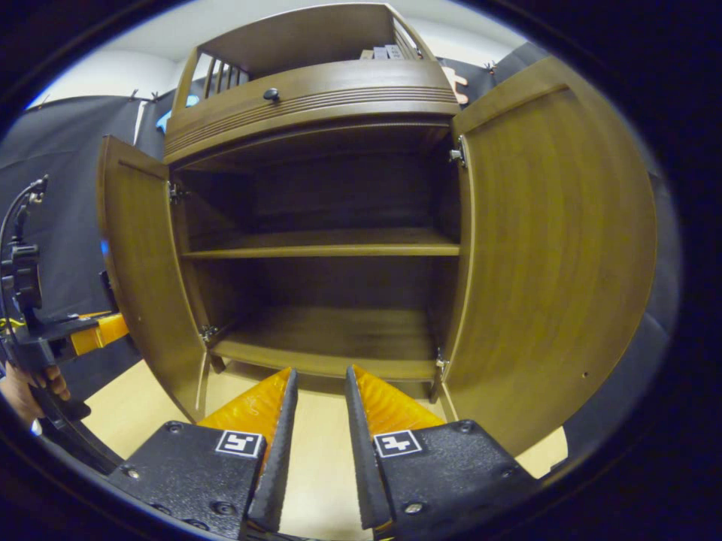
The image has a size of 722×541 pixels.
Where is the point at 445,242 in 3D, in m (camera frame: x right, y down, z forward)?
(0.133, -0.049, 0.359)

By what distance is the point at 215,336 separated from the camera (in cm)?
49.5

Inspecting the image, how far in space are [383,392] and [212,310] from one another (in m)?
0.527

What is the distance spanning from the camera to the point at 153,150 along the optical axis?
0.676 meters

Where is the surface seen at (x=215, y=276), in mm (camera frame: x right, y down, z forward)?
(-346, 14, 502)

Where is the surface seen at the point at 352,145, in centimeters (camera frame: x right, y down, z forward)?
(-0.7, -28.4, 42.5)

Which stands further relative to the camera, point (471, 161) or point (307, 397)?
point (307, 397)

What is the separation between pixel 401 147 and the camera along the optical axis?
46.5 cm

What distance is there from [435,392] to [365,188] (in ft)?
1.848

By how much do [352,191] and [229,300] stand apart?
457 millimetres

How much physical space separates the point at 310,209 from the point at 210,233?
26.7cm

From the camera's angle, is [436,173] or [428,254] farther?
[436,173]

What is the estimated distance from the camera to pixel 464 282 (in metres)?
0.325

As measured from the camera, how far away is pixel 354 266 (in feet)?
2.281

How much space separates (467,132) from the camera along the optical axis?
0.771ft

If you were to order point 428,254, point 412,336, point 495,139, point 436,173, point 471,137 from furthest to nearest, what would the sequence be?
point 412,336, point 436,173, point 428,254, point 471,137, point 495,139

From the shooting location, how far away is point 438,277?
52.8 centimetres

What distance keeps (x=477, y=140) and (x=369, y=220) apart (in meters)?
0.401

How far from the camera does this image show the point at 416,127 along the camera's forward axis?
0.964 feet

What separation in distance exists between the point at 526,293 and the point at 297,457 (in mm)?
471

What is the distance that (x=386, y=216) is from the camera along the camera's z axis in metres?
0.597

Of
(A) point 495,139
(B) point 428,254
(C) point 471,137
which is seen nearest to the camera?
(A) point 495,139

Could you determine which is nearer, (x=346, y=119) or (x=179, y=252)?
(x=346, y=119)
